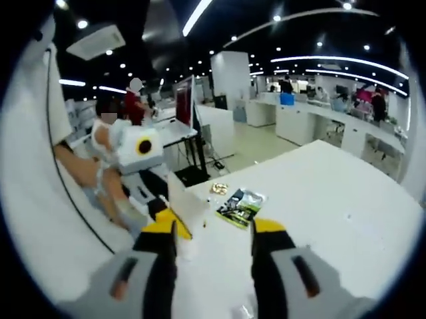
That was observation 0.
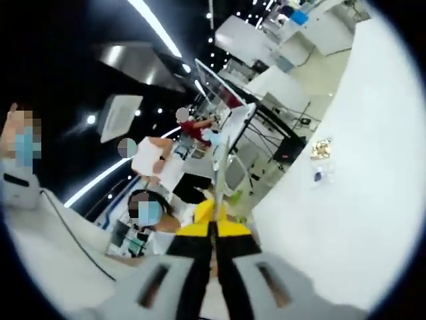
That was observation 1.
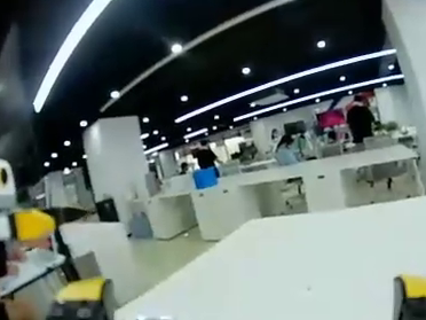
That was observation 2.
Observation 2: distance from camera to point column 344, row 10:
2.49 metres
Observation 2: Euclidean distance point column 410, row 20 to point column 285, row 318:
2.86 metres
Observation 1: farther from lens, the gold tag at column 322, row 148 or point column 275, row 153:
point column 275, row 153
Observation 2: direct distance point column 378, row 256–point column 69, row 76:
4.01 metres
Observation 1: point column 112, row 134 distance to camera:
2.23 metres
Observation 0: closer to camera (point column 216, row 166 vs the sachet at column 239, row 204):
the sachet at column 239, row 204
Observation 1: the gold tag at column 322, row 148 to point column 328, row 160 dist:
0.05 metres
